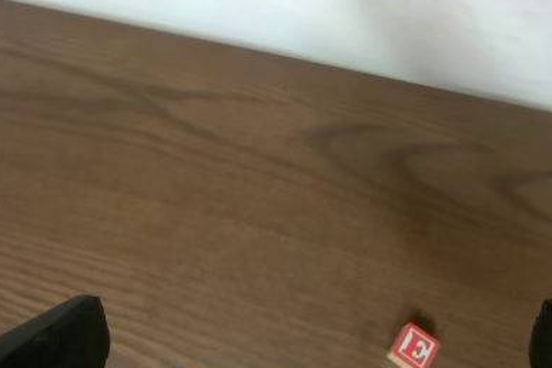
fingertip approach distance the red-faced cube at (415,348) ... 20 centimeters.
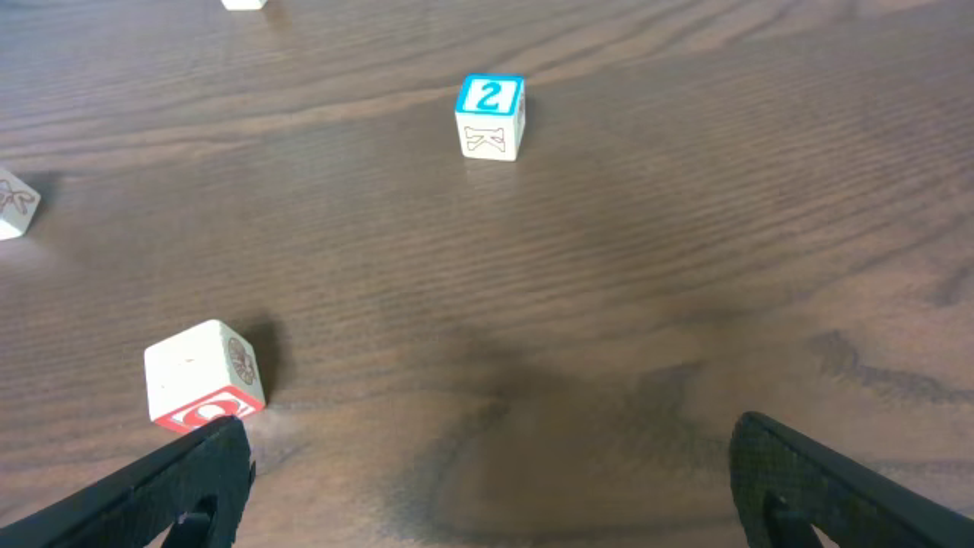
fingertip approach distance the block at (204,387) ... 7 centimeters.
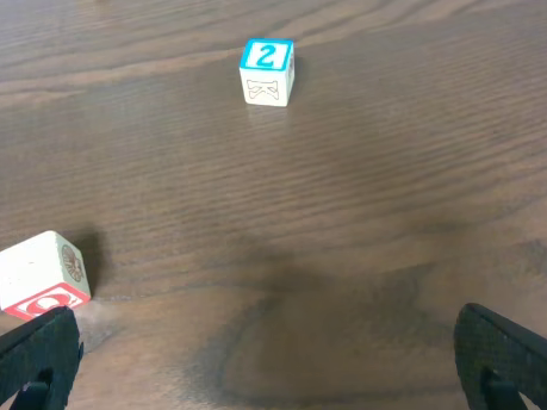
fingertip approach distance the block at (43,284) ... 7 centimeters.
